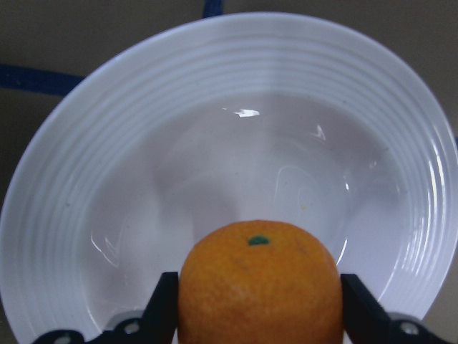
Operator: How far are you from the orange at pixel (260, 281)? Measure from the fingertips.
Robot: About 0.045 meters from the orange at pixel (260, 281).
